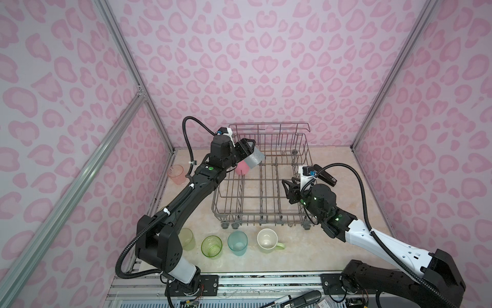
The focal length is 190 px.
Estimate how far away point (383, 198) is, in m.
1.009
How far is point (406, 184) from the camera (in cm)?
86.5
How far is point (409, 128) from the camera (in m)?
0.847
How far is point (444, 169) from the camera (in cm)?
70.1
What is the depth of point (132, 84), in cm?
89.3
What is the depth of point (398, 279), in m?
0.513
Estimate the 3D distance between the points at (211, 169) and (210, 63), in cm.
56.1
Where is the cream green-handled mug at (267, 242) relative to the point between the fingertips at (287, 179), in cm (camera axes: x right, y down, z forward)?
-7.3, 28.2, 7.0
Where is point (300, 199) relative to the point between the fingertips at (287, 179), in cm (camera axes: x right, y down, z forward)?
2.9, 6.3, -9.6
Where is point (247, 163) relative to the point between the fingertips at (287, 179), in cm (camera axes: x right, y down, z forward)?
-16.2, -6.4, 1.4
